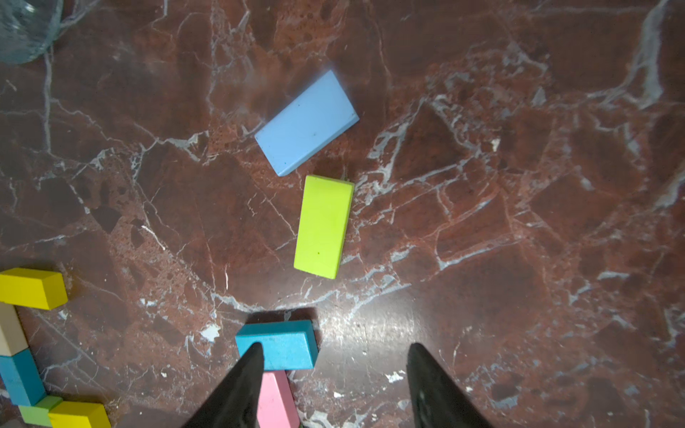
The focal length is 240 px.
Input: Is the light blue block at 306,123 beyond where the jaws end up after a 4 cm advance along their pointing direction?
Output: Yep.
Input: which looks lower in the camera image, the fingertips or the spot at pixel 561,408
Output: The spot at pixel 561,408.
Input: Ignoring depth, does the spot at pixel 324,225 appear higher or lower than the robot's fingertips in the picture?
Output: Higher.
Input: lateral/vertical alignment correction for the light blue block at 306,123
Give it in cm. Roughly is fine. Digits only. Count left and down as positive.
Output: 2, -7
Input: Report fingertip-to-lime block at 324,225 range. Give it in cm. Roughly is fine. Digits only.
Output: 8
